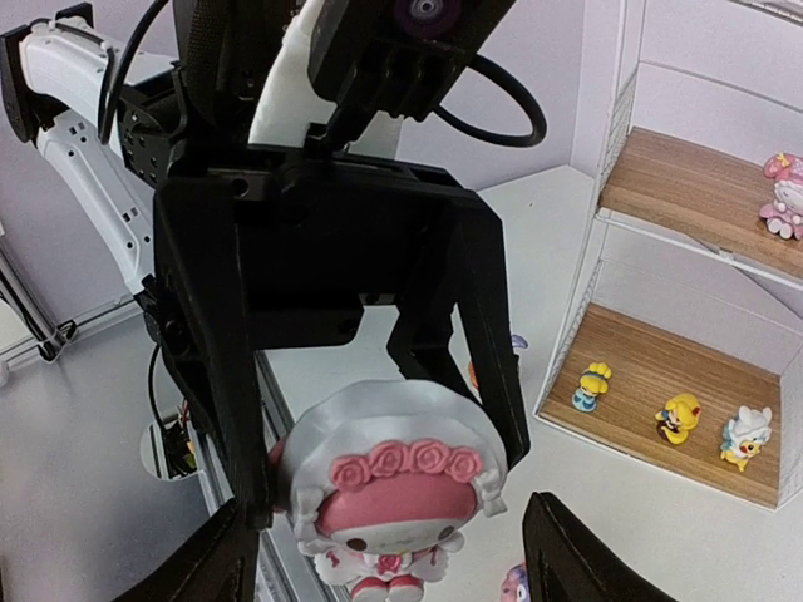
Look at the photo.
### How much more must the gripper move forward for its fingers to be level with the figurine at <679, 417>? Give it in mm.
188 mm from the fingertips.

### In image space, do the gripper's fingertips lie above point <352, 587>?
Yes.

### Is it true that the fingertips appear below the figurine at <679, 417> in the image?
Yes.

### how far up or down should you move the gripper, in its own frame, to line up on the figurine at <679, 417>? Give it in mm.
Move the gripper 157 mm down.

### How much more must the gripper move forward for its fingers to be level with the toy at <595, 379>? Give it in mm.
242 mm from the fingertips.

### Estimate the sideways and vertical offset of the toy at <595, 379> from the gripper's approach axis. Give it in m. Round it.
Shift 0.20 m to the right and 0.15 m down.

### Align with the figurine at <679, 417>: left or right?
I'd say right.

